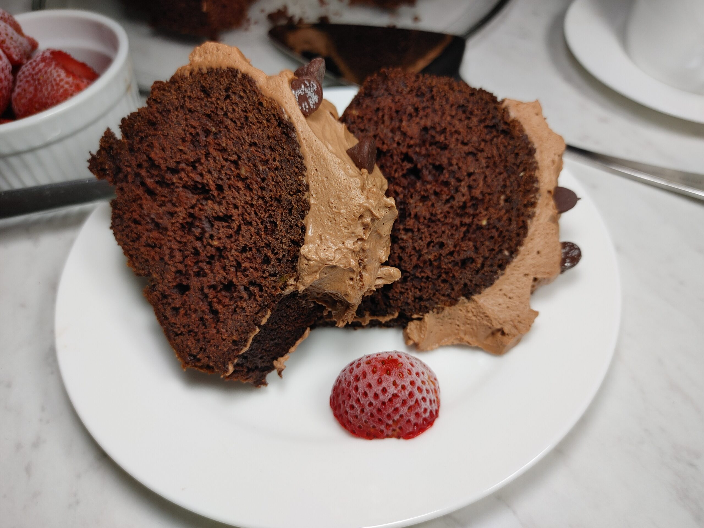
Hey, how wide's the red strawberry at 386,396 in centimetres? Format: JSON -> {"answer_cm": 3.3}
